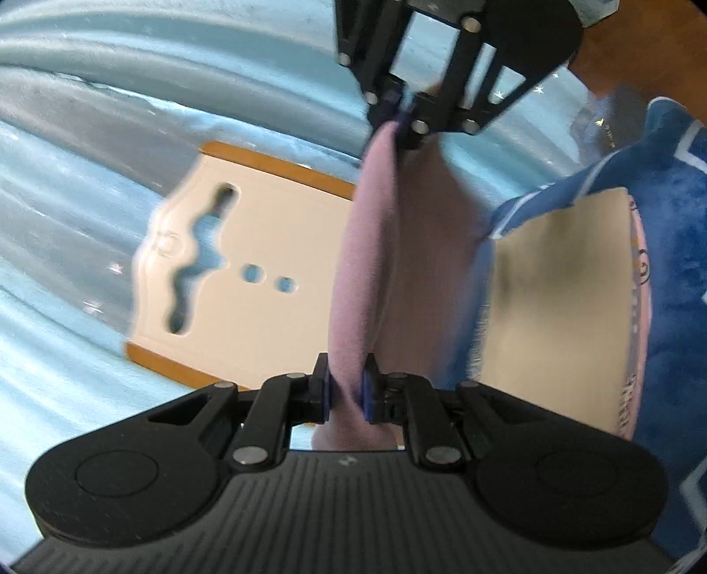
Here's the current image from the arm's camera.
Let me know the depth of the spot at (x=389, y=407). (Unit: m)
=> 0.096 metres
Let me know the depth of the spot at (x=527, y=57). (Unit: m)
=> 0.112 metres
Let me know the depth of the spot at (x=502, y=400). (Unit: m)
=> 0.081 metres
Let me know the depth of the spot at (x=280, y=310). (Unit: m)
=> 0.451 metres
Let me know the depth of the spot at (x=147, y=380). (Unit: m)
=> 0.410 metres
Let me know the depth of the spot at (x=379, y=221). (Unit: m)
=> 0.141 metres
